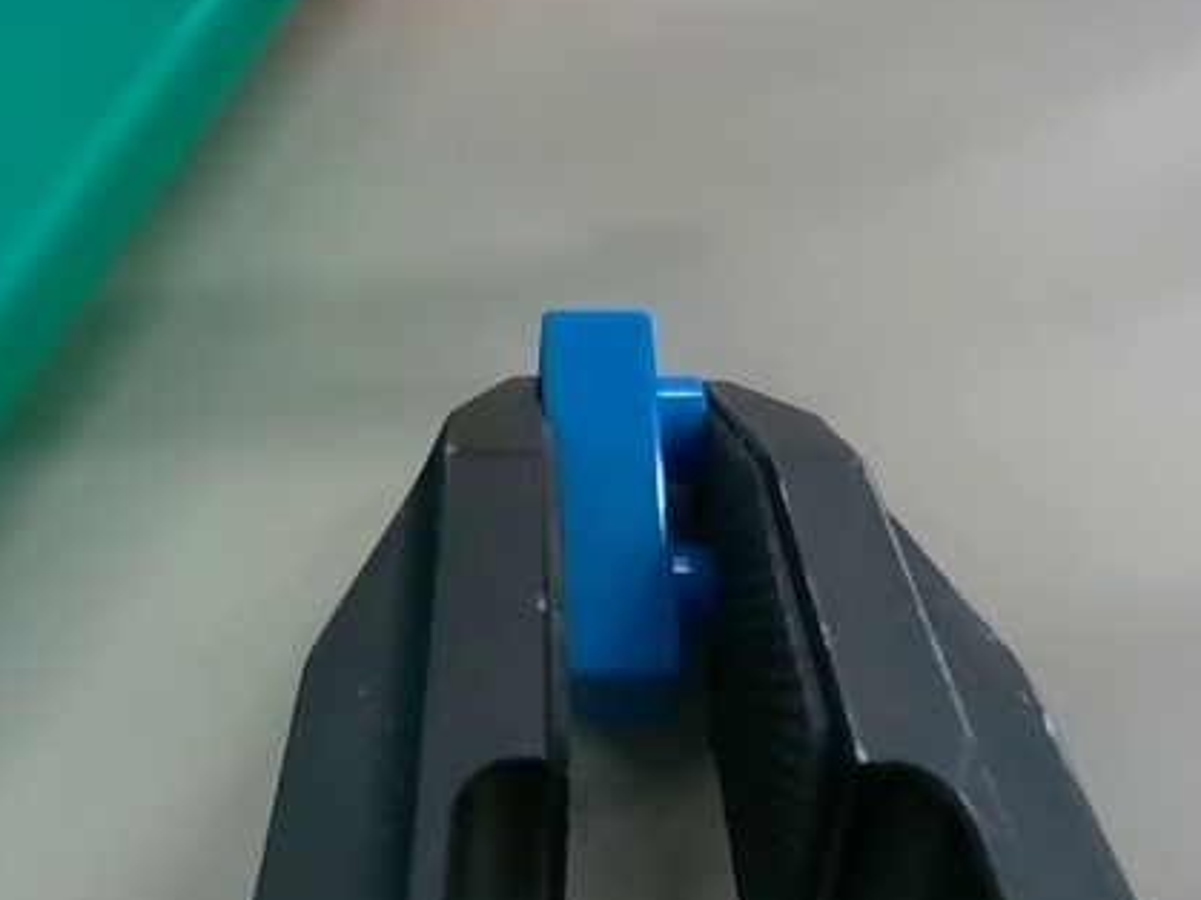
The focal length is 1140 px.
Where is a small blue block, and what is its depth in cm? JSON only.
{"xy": [606, 523], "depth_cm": 8.3}
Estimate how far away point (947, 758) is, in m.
0.06
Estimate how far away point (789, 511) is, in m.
0.07
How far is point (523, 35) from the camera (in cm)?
13.1
